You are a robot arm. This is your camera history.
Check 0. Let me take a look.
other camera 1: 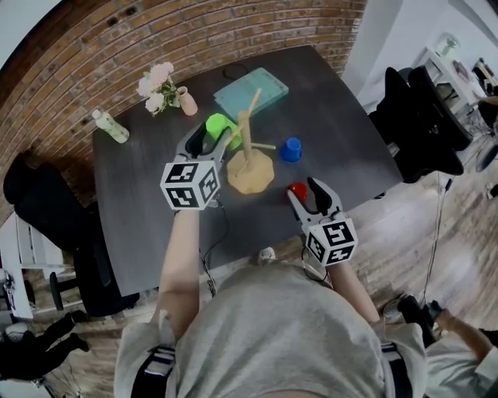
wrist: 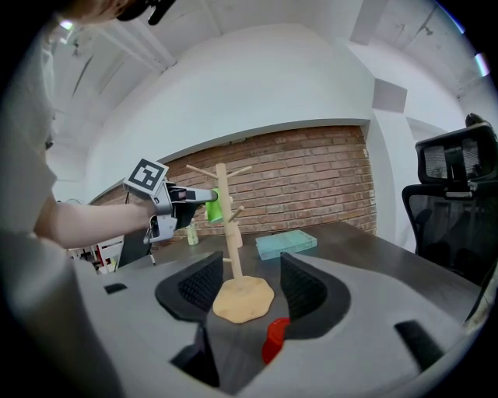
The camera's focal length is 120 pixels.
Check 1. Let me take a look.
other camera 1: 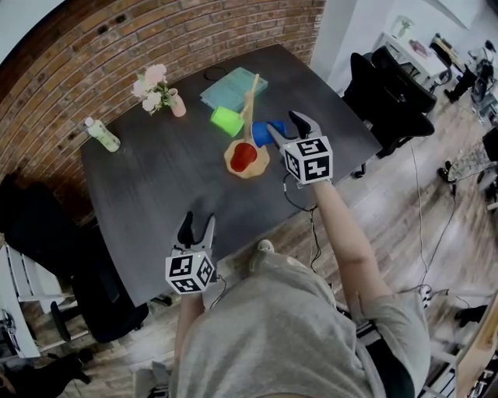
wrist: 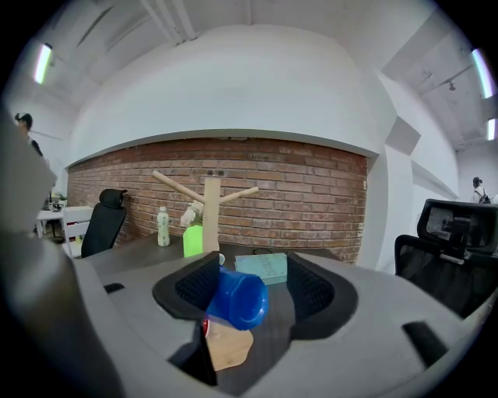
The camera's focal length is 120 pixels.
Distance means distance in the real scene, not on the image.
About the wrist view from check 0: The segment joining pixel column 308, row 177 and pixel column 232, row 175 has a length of 0.649 m.
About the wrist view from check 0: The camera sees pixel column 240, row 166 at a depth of 0.830 m.
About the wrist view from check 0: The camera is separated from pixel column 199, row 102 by 0.740 m.
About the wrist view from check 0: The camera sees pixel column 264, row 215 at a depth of 0.796 m.
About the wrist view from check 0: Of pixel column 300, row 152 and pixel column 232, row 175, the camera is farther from pixel column 300, row 152.
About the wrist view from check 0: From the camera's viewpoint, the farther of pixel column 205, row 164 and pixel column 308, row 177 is pixel column 205, row 164.
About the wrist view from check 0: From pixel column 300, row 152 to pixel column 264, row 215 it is 0.505 m.
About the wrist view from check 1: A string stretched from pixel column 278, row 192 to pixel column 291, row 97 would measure 0.600 m.
